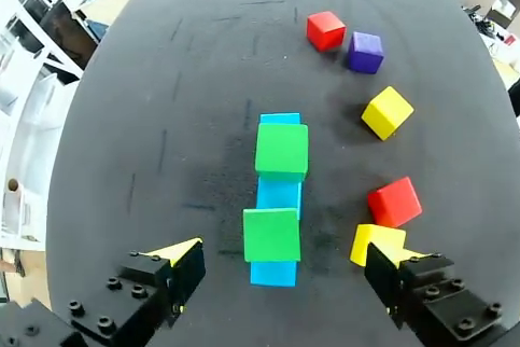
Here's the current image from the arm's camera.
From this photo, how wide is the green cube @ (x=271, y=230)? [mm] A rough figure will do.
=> 30 millimetres.
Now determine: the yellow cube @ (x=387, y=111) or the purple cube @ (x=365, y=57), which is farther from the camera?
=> The purple cube.
